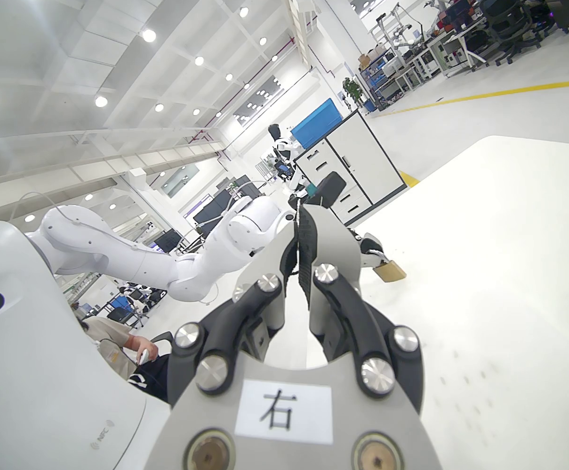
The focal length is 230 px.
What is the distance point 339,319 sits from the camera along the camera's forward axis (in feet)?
0.26

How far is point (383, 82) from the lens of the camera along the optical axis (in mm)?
5148

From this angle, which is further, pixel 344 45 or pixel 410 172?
pixel 344 45

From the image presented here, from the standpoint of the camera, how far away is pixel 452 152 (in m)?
2.05

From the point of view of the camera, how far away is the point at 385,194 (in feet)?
7.79

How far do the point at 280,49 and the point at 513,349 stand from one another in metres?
7.32

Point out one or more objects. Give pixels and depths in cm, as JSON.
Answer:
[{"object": "padlock", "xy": [390, 271], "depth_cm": 40.8}]

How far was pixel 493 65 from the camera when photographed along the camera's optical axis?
2816 millimetres

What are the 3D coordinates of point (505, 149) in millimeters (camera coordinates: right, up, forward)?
(472, 180, 434)

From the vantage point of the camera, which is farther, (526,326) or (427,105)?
(427,105)

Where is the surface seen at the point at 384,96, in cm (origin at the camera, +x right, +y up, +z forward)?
(256.4, 352.8, 534.8)

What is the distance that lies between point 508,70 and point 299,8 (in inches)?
156.60

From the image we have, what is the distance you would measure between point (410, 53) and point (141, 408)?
692.5 centimetres

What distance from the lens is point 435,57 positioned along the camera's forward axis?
400.1 cm

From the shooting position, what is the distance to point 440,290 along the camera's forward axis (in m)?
0.33

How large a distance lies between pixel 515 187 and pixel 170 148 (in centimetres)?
686.6

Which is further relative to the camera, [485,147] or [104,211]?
[104,211]

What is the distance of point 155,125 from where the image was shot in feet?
16.84
